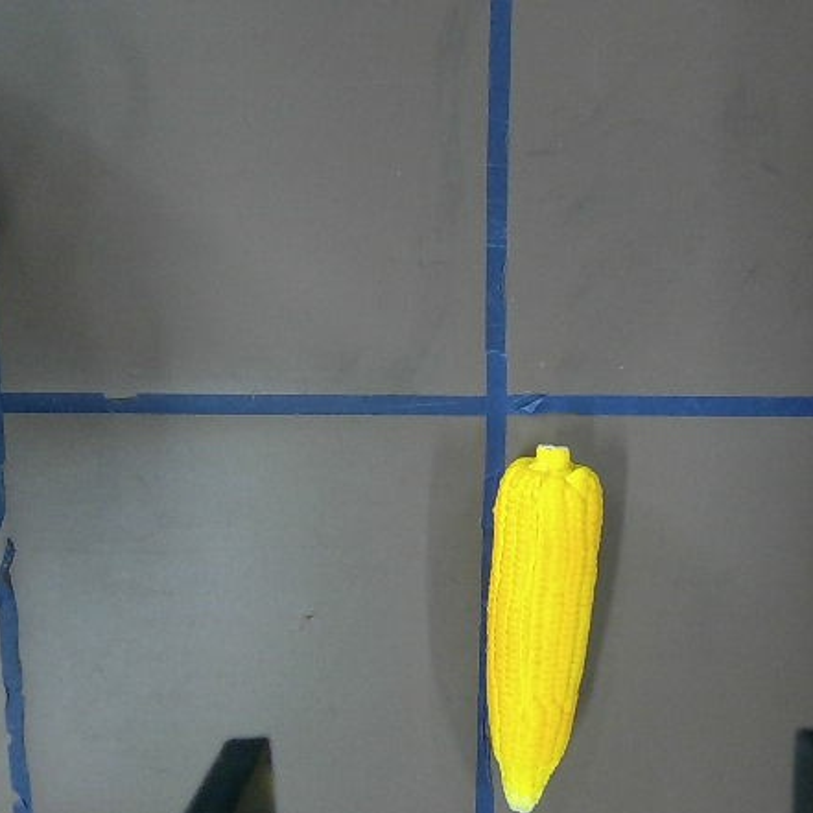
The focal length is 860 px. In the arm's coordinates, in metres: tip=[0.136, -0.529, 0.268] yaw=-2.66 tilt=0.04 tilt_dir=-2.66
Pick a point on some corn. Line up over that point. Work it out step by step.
Corn: at (548, 511)
Going straight down, the gripper lands at: (473, 506)
Gap right in the image: about 0.031 m
Gap up in the image: about 0.004 m
Image right, in the arm's axes = (cos(yaw), sin(yaw)) = (cos(-2.66), sin(-2.66)) = (-0.886, -0.463)
Image up, in the arm's axes = (-sin(yaw), cos(yaw)) = (0.463, -0.886)
Move = gap right * image right + gap up * image up = 0.031 * (-0.886, -0.463) + 0.004 * (0.463, -0.886) = (-0.026, -0.018) m
New position = tip + move = (0.136, -0.529) + (-0.026, -0.018) = (0.110, -0.547) m
Length of the move = sqrt((-0.026)^2 + (-0.018)^2) = 0.032 m
Lined up before moving (within 0.02 m)? 0.032 >= 0.02, so no
